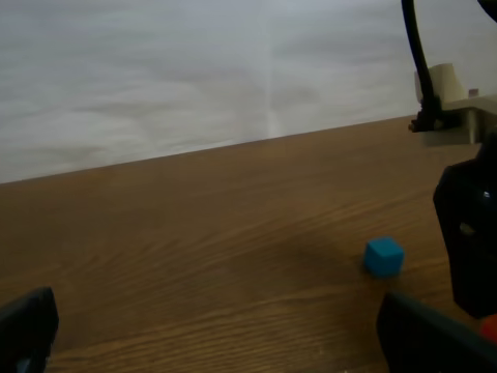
From the tips of the fingers, how far forward along the approach axis is the small blue cube?
Close to 0.204 m.
Left of the end effector or right of it, where's the small blue cube?
From what I can see, right.
